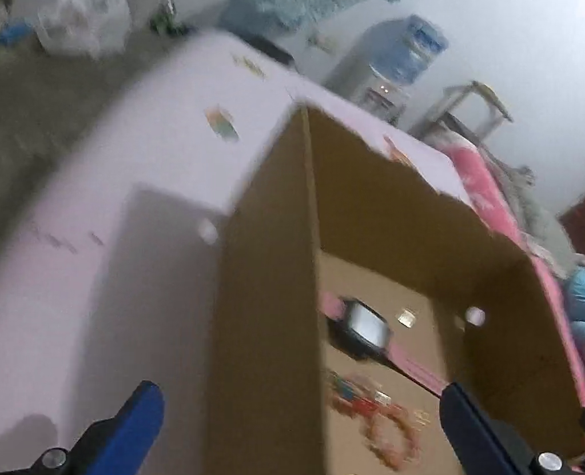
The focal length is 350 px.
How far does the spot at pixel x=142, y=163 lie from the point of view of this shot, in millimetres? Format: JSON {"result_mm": 264}
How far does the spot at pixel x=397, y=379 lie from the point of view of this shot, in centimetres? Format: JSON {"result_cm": 26.2}
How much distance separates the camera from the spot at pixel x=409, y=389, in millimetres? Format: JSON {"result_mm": 260}
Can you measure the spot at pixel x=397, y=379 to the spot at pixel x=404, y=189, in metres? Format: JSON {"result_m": 0.152}
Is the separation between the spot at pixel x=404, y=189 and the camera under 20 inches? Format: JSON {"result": true}
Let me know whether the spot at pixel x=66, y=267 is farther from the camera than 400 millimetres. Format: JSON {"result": false}
